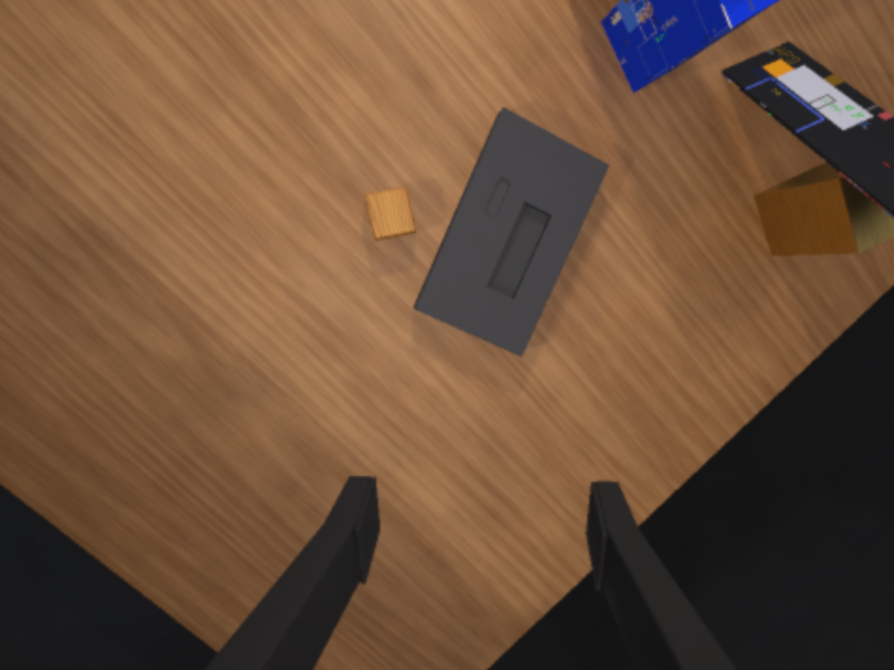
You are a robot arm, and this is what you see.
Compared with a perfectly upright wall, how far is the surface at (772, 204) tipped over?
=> 0 degrees.
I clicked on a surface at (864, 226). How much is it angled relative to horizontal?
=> 0 degrees.
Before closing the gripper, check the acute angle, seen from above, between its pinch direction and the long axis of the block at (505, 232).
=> 66 degrees.
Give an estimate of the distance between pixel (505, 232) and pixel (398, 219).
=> 9cm.
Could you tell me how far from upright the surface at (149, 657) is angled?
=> 0 degrees.
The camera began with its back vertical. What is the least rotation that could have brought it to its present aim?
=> 81 degrees.
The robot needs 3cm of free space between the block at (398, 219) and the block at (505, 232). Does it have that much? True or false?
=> False.
